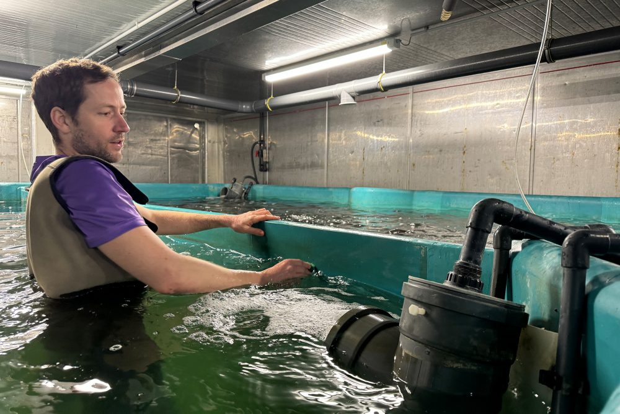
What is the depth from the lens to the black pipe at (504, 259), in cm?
126.3
